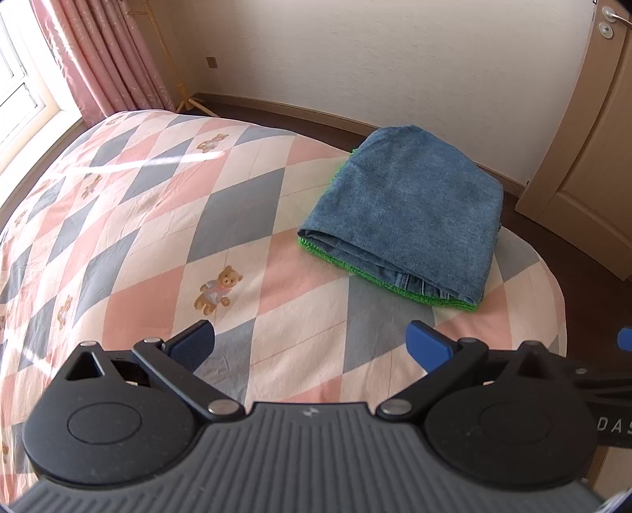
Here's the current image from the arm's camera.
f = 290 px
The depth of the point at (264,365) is 35.4 cm.
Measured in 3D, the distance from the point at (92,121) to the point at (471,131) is 196.7 cm.
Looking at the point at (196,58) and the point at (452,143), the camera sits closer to the point at (452,143).
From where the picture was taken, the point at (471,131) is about 107.7 cm away.
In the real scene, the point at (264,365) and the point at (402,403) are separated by 32.4 cm, point to point.
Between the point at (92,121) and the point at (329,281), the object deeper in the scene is the point at (92,121).
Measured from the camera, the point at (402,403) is 6.1 cm away.
